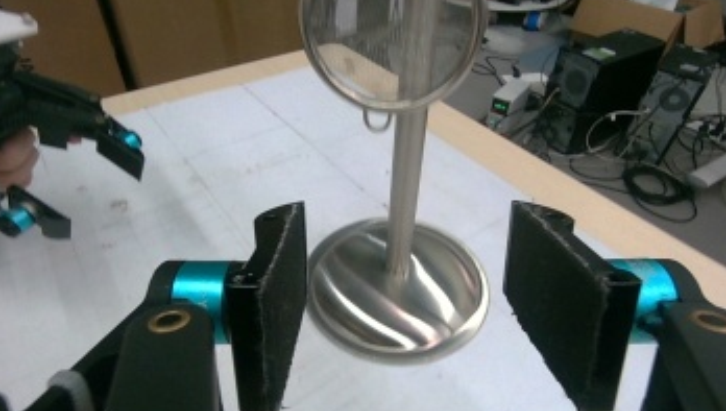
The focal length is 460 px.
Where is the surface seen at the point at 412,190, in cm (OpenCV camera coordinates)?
(3.2, -0.9, 30.3)

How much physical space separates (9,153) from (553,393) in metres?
0.411

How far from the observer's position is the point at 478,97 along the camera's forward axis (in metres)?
2.101

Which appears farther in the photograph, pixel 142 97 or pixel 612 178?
pixel 612 178

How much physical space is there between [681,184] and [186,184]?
5.555ft

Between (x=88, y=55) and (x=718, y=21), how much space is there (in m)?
2.945

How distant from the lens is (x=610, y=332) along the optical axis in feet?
0.232

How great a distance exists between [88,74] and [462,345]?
6.326 feet

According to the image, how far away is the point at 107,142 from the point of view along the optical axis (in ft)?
1.086

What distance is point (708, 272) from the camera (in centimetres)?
39.3

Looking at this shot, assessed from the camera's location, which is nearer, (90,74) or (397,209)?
(397,209)

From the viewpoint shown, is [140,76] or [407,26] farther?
[140,76]

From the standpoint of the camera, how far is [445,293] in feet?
1.127

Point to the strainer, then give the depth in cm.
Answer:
[393, 34], 23.1 cm

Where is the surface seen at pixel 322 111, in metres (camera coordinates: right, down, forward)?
(-0.051, -0.118, 0.576)

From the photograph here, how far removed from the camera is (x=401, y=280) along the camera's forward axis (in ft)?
1.144

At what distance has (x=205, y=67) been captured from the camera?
1.908 meters

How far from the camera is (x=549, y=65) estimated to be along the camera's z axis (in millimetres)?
2374
